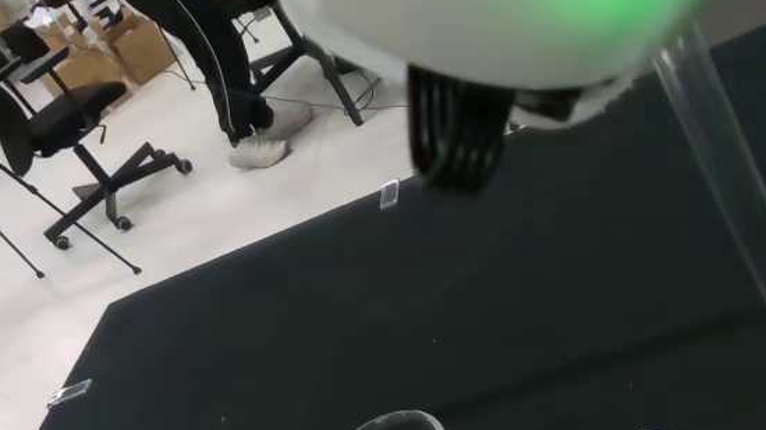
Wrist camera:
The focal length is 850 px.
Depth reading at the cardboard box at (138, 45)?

The depth is 5.266 m.

